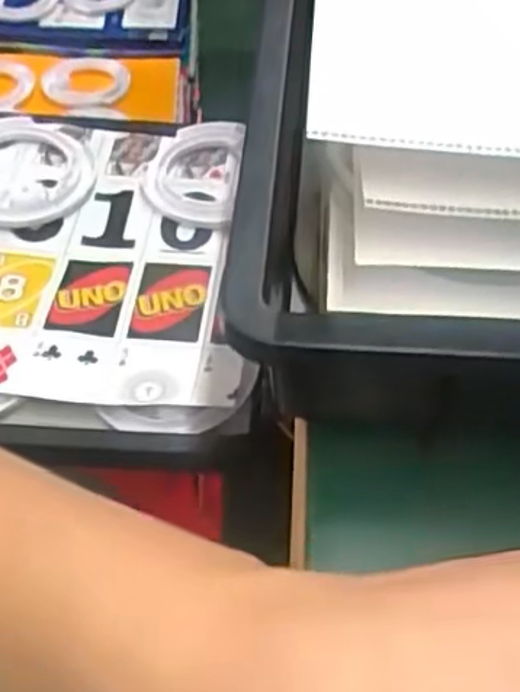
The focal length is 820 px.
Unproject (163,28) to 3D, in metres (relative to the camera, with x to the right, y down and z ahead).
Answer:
(-0.163, -0.536, 1.373)

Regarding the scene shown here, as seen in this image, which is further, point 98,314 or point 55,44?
point 55,44

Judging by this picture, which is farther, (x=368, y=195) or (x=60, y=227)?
(x=60, y=227)

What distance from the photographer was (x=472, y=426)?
1.105 ft

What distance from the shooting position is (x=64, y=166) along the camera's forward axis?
76.7 centimetres

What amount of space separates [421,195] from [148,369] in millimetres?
405

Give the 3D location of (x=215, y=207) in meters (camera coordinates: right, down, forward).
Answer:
(-0.039, -0.123, 0.721)

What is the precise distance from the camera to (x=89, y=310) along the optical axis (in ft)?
2.20

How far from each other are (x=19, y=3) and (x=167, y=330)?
96.6 centimetres

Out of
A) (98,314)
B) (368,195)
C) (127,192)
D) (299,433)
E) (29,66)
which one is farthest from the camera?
(29,66)

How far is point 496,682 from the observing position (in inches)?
5.91

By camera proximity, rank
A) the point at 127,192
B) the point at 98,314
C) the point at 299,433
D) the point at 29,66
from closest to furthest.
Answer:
the point at 299,433, the point at 98,314, the point at 127,192, the point at 29,66

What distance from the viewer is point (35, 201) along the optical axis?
0.72m

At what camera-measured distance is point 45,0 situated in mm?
1377

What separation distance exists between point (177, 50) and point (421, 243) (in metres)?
1.20

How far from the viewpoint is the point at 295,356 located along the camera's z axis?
28.5cm

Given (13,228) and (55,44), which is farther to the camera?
(55,44)

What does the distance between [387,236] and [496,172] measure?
0.04 metres

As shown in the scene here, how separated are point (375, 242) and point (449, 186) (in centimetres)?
3.1

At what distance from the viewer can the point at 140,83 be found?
136.9 centimetres

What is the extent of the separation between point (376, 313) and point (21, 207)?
1.650 ft

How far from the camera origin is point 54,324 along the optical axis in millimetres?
661

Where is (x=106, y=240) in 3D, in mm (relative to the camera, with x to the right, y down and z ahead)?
(-133, -93, 722)
